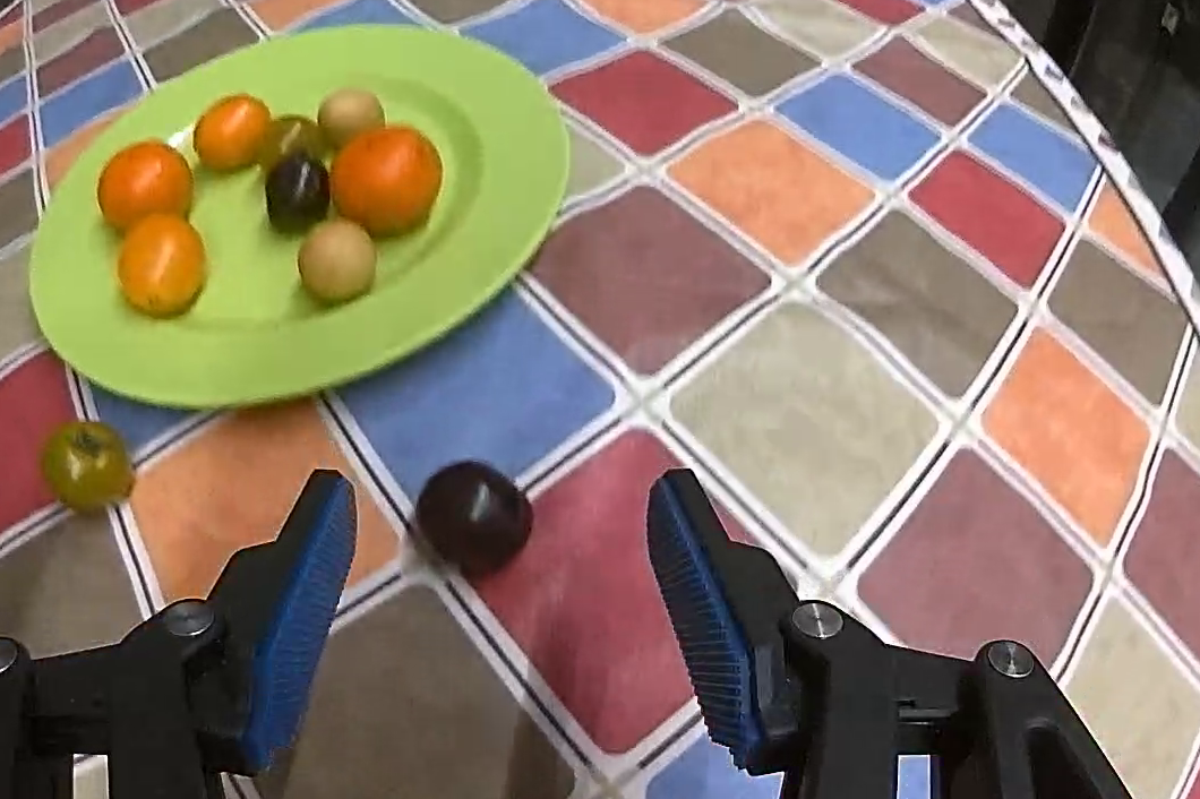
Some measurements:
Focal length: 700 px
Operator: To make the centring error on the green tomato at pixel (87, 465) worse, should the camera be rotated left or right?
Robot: Right
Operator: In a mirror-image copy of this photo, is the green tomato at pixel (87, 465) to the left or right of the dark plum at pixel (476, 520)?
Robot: Right
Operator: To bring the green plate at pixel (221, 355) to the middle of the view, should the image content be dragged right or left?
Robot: Right
